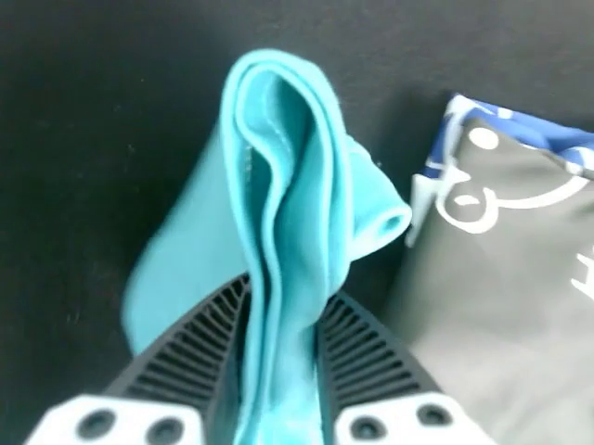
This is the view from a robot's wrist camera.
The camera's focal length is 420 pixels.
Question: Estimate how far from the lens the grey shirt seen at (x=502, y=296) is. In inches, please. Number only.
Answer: 7.6

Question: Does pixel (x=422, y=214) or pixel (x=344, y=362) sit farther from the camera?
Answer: pixel (x=422, y=214)

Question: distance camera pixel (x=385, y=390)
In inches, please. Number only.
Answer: 3.3

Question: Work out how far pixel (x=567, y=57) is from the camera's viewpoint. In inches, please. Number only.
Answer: 10.4

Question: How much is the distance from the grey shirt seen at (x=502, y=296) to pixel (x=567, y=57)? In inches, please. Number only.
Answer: 6.8

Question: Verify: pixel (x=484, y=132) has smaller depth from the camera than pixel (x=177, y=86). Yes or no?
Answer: Yes.

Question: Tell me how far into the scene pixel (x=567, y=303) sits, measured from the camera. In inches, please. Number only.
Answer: 7.5

